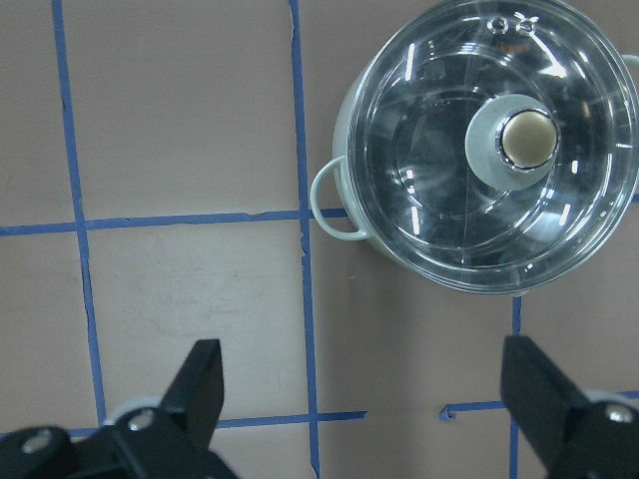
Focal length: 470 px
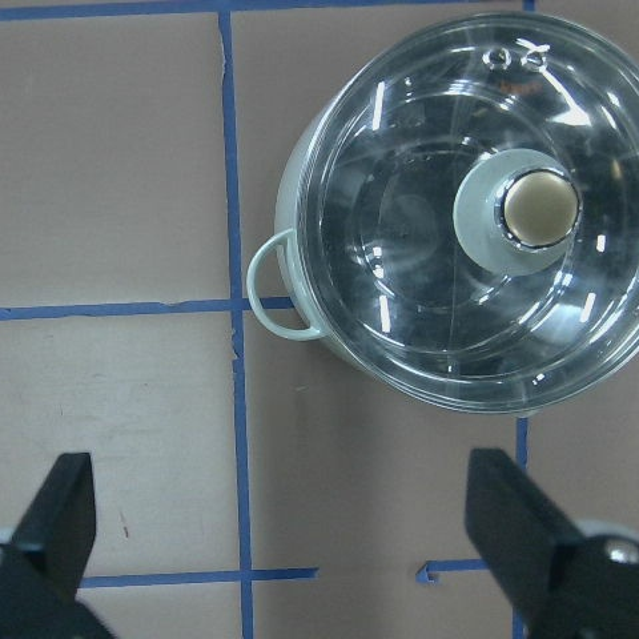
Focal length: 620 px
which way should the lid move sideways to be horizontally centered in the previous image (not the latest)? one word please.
Left
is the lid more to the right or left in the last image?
Right
